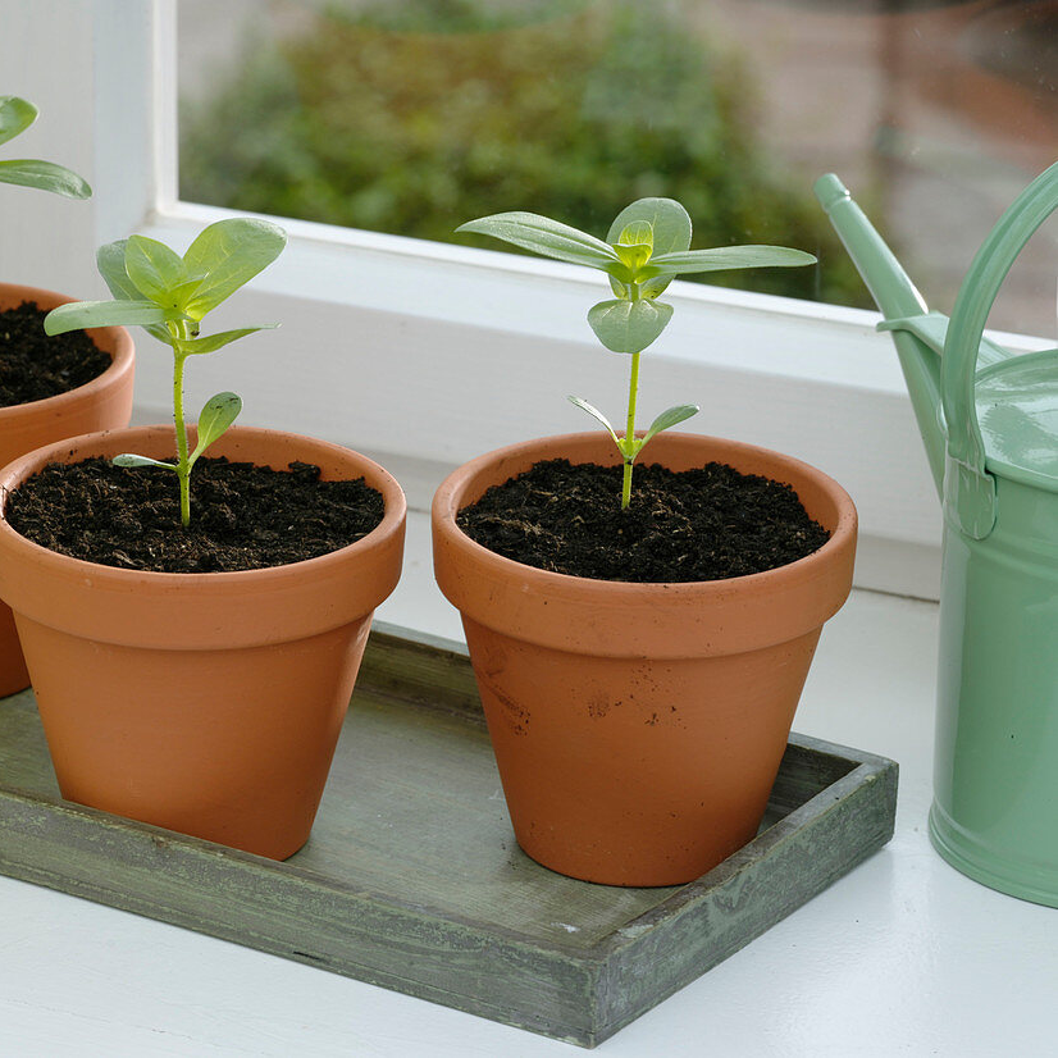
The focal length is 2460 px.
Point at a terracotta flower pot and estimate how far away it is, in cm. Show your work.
Location: (639, 674)
Opposite edges: (615, 880), (674, 433)
Size in the image = √((674 − 615)² + (880 − 433)²) = 451 px
Actual size ≈ 11.6 cm
Distance = focal length × actual size ÷ size in the image = 2460 × 11.6 ÷ 451 = 63.3 cm
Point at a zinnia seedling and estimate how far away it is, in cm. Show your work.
Location: (634, 286)
Opposite edges: (609, 229), (691, 416)
Size in the image = √((691 − 609)² + (416 − 229)²) = 204 px
Actual size ≈ 5.1 cm
Distance = focal length × actual size ÷ size in the image = 2460 × 5.1 ÷ 204 = 61.5 cm
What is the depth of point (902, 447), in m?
0.80
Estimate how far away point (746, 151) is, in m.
0.87
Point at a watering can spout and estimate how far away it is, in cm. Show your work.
Location: (898, 314)
Opposite edges: (830, 173), (940, 489)
Size in the image = √((940 − 830)² + (489 − 173)²) = 335 px
Actual size ≈ 9.3 cm
Distance = focal length × actual size ÷ size in the image = 2460 × 9.3 ÷ 335 = 68.3 cm
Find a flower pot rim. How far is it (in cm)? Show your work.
Location: (638, 588)
Opposite edges: (432, 507), (854, 528)
Size in the image = √((854 − 432)² + (528 − 507)²) = 423 px
Actual size ≈ 10.9 cm
Distance = focal length × actual size ÷ size in the image = 2460 × 10.9 ÷ 423 = 63.4 cm
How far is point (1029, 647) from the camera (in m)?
0.63
